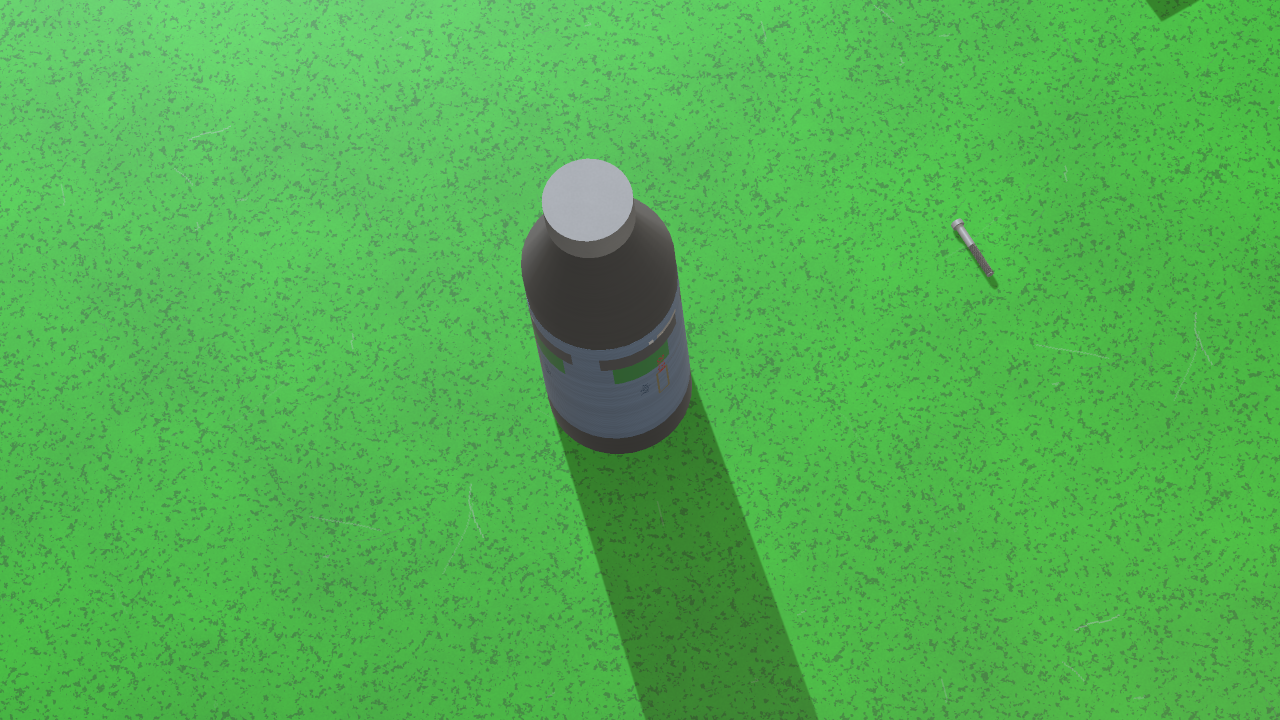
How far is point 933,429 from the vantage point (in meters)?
1.496

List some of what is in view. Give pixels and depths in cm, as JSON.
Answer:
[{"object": "bolt", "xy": [972, 246], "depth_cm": 151.9}]

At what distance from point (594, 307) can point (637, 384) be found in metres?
0.061

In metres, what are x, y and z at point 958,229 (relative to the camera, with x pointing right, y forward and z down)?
(0.116, 1.523, -0.047)

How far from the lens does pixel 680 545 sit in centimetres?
148.4

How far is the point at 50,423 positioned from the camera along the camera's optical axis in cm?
151.9

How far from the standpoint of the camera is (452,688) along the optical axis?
57.80 inches

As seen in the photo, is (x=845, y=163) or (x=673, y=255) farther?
(x=845, y=163)

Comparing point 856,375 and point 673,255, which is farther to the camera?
point 856,375

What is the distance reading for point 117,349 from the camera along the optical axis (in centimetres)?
152.9

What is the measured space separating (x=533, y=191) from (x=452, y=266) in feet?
0.137

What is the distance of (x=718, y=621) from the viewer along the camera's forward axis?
147.2 centimetres

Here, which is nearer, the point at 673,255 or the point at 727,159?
the point at 673,255

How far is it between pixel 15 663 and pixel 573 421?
0.215 m

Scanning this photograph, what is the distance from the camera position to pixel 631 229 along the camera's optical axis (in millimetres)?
1374

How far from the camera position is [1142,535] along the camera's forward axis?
1474 mm

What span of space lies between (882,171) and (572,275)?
19.4 centimetres

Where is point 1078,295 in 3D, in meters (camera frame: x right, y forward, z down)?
(0.159, 1.513, -0.023)
